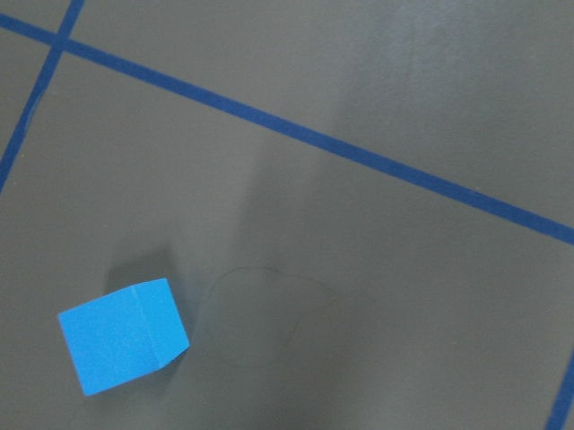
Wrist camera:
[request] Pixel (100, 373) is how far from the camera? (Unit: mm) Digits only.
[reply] 231
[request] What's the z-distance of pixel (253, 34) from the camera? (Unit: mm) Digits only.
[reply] 290
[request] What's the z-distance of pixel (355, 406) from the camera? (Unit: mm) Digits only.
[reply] 269
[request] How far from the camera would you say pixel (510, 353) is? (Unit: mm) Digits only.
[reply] 263
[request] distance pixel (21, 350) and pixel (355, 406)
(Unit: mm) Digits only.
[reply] 233
